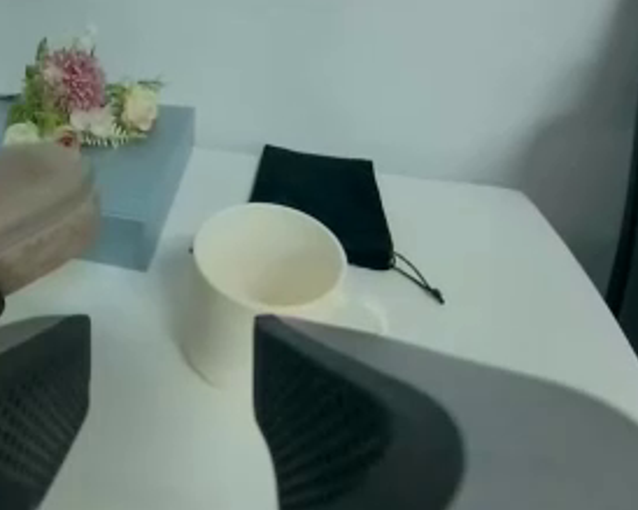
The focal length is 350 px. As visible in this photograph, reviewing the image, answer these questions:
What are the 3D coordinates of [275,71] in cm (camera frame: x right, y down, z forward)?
(-4.5, -24.4, 43.9)

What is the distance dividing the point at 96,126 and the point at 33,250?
220 mm

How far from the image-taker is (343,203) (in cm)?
42.4

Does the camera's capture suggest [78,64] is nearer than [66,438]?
No

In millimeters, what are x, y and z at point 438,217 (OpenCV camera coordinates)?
(150, -41, 472)

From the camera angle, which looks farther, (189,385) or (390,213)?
(390,213)

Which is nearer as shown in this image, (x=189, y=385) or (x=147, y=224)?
(x=189, y=385)

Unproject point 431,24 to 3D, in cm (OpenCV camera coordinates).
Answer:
(17.3, -28.5, 42.8)

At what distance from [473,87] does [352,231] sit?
0.984 feet

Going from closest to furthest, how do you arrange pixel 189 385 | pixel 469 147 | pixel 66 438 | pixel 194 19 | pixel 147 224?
1. pixel 66 438
2. pixel 189 385
3. pixel 147 224
4. pixel 194 19
5. pixel 469 147

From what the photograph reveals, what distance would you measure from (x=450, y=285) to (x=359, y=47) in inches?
12.07

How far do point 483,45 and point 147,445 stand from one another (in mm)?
573

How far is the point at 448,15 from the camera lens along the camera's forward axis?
1.387 ft

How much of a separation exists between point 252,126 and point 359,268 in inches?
10.29

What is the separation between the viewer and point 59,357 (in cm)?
7.9

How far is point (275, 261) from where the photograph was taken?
25.8cm

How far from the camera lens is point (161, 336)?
24.2 centimetres

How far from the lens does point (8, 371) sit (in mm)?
57

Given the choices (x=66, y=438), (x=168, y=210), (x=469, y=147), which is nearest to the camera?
(x=66, y=438)

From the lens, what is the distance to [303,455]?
96 millimetres

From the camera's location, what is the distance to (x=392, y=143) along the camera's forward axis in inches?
20.95

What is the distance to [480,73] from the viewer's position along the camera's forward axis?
0.48 metres

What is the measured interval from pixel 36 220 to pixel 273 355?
4.17 inches
